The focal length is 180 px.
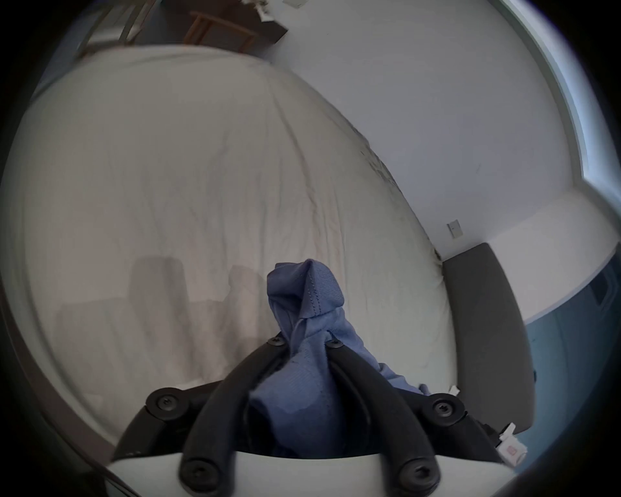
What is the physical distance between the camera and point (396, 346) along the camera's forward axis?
1.111 ft

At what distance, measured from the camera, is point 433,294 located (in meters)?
0.742

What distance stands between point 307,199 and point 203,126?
0.222 m

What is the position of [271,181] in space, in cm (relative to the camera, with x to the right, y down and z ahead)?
(-6.2, -10.8, 27.5)

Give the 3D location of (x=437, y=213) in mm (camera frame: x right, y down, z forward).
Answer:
(1006, -285, 1221)

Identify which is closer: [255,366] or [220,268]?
[255,366]

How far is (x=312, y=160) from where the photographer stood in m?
0.404

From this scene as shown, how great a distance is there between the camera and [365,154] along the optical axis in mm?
886

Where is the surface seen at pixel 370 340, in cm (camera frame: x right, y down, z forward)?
(10.4, 15.8, 28.5)

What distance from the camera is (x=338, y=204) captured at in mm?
398

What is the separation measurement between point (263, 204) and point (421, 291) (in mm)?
647

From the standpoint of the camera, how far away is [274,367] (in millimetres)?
71

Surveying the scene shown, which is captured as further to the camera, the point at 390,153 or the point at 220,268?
the point at 390,153

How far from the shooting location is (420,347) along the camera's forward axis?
1.424ft

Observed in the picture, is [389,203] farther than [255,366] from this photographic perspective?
Yes

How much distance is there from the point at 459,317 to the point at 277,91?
5.293 ft

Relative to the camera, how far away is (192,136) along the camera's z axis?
197 millimetres

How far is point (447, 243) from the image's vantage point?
4.366ft

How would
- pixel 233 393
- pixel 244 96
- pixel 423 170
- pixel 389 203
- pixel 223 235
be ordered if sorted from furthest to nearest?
1. pixel 423 170
2. pixel 389 203
3. pixel 244 96
4. pixel 223 235
5. pixel 233 393

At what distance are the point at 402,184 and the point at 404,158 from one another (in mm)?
198

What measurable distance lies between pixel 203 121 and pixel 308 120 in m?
0.415

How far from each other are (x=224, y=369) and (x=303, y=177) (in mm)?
334

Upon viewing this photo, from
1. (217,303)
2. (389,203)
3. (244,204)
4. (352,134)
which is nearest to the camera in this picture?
(217,303)
